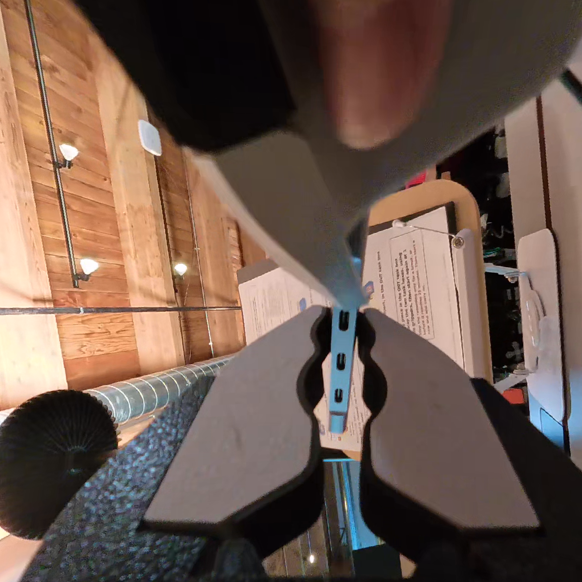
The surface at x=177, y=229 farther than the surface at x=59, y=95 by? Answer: The surface at x=177, y=229 is 111.7 cm farther back.
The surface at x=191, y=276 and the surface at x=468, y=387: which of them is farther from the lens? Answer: Farther: the surface at x=191, y=276
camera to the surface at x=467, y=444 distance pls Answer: 6.9 cm, roughly.
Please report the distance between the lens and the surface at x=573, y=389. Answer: 36.7 cm or so.
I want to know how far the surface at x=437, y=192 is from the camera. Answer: The surface at x=437, y=192 sits about 43.0 cm away.
